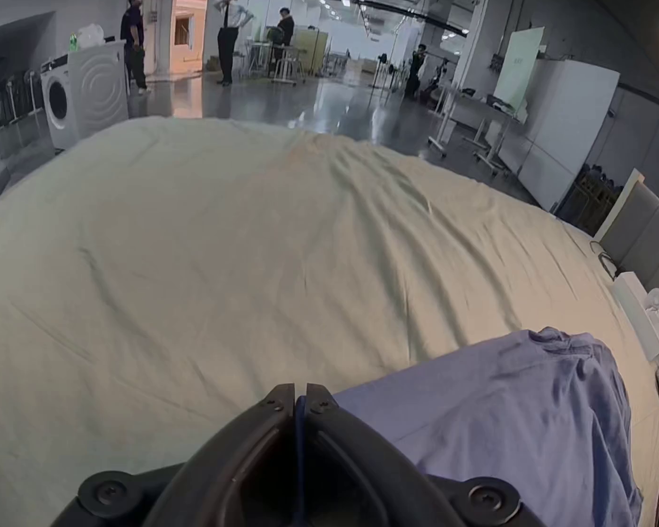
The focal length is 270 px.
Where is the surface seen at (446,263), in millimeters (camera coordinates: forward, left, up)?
(391, -181, 1)

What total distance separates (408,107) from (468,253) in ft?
17.54

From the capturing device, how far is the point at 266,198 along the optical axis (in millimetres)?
417

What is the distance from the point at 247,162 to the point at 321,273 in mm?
324

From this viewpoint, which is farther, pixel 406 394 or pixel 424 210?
pixel 424 210

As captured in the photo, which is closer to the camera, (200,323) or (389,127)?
(200,323)

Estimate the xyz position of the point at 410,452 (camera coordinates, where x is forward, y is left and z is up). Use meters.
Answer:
(0.177, -0.069, -0.152)

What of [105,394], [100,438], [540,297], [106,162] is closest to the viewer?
[100,438]

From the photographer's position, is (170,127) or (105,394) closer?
(105,394)

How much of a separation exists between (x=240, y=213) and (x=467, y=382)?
360 mm

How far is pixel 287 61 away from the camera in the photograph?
427.2 cm

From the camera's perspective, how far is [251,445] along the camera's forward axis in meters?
0.06

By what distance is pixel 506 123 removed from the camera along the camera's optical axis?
2.54 metres

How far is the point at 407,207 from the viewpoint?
490 millimetres

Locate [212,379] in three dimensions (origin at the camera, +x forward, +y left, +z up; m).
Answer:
(0.202, 0.100, -0.100)

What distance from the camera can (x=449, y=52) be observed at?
15.121ft

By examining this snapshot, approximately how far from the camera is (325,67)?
5062 mm

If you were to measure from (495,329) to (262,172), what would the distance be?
1.533 feet

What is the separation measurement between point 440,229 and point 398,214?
0.268 ft

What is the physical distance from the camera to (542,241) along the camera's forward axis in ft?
1.88

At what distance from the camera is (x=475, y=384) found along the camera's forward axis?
231 mm

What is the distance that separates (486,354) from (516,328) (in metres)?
0.12

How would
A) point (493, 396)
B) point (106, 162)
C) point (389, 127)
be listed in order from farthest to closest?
1. point (389, 127)
2. point (106, 162)
3. point (493, 396)
